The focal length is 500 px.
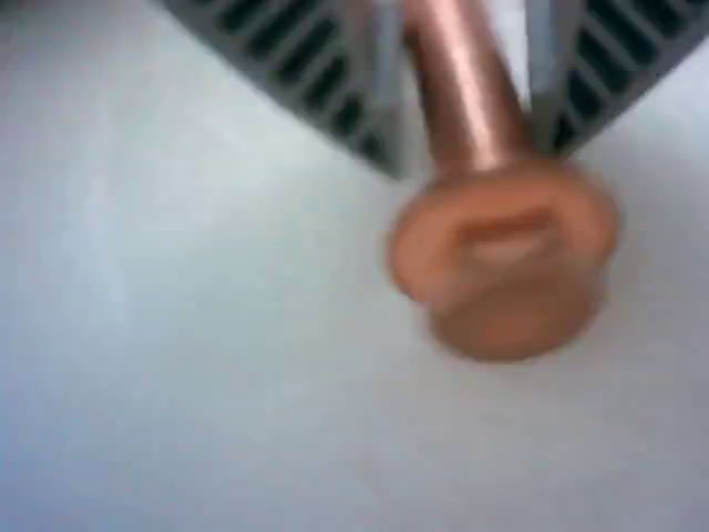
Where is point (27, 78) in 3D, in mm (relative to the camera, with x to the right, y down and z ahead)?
(-60, -34, 96)

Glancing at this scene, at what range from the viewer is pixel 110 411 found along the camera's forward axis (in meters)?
0.131

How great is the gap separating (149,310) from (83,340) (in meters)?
0.018

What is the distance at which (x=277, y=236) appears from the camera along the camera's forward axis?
11.3 centimetres

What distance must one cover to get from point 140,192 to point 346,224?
4.4cm

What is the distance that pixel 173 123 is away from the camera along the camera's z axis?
101mm

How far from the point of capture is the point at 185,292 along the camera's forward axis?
4.62 inches

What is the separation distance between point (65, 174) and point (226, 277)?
0.039m

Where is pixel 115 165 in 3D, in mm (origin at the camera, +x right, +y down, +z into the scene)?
(-47, -19, 104)

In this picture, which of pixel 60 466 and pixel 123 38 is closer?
pixel 123 38

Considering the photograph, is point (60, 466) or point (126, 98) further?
point (60, 466)

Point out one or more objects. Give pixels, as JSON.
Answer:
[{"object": "copper bolt", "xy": [501, 261]}]

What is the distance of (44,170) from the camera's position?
10.3cm

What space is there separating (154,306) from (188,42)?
59 millimetres

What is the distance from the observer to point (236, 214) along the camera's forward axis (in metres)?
0.110

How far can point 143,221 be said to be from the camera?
109 millimetres

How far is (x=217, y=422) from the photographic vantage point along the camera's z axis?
135 millimetres
